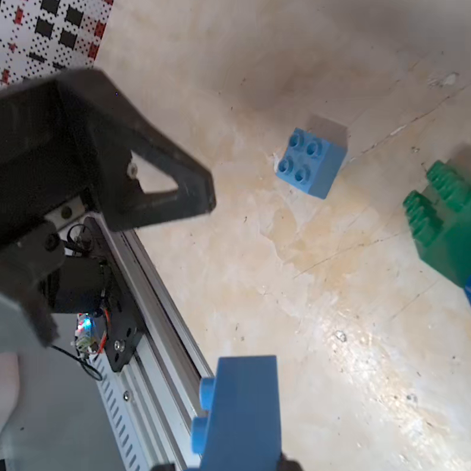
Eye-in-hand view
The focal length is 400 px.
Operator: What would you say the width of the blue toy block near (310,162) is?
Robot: 3.6 cm
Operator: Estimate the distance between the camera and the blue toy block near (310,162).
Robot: 24.9 cm
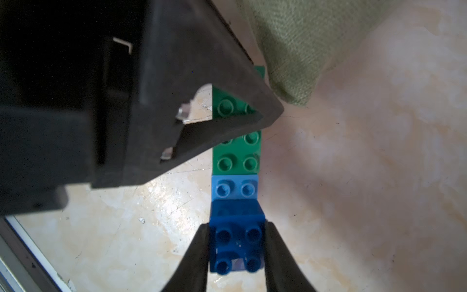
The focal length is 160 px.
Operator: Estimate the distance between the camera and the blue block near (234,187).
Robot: 10.9 cm
